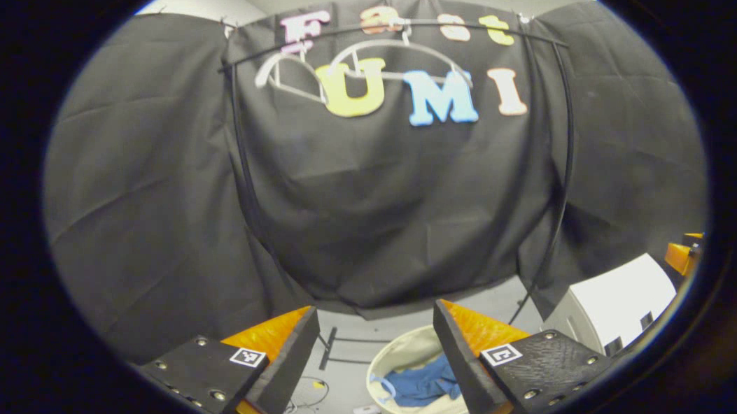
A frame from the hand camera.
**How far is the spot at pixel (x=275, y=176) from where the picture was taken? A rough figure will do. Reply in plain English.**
The camera is 96 centimeters from the spot at pixel (x=275, y=176).

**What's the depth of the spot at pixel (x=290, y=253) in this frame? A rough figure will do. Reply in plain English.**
Roughly 109 centimeters.

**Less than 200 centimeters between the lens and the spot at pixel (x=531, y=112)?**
yes

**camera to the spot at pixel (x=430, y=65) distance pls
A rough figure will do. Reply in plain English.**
That's 84 centimeters.

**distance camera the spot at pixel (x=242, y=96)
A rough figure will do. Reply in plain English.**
Its depth is about 87 centimeters.

